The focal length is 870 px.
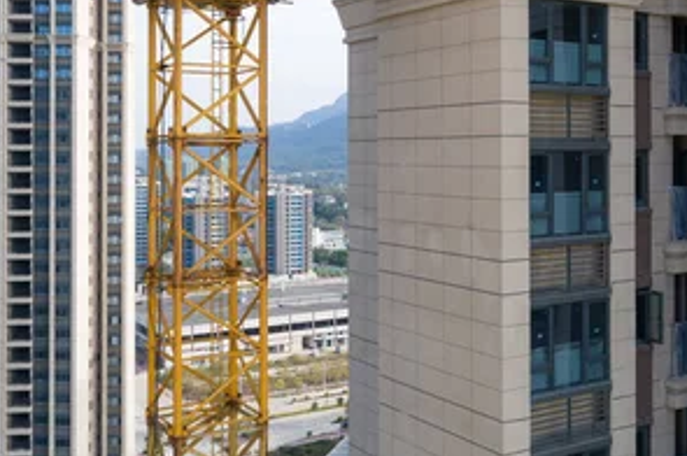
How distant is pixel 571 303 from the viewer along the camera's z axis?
16.7 metres

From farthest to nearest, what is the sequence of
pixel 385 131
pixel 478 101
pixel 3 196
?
pixel 3 196 > pixel 385 131 > pixel 478 101

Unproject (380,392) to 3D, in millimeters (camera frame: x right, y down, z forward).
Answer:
(886, 3618, 19887)

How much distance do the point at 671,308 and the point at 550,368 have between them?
3.76 meters

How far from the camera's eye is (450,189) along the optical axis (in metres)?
17.0

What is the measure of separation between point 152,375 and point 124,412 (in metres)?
47.0

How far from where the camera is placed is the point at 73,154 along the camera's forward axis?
205 feet

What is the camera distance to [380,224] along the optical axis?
19559mm

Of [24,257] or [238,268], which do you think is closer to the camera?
[238,268]

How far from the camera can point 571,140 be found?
16.4 m

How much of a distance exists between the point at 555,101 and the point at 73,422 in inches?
2137

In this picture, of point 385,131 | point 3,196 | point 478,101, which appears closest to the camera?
point 478,101

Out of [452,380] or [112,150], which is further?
[112,150]

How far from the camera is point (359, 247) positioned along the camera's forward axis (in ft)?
72.2

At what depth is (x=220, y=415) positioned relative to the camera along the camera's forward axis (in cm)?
2270

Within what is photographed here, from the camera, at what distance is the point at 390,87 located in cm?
1902

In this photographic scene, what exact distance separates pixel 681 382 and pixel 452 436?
5134 mm

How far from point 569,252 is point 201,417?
10.6 metres

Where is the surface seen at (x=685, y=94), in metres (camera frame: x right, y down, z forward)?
(7.53, -2.91, 18.16)

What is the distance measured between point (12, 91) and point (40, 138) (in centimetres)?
373

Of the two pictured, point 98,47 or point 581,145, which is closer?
point 581,145

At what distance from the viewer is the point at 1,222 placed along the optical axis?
62.5 meters

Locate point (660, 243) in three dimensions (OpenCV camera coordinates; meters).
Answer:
(6.76, 0.36, 17.97)
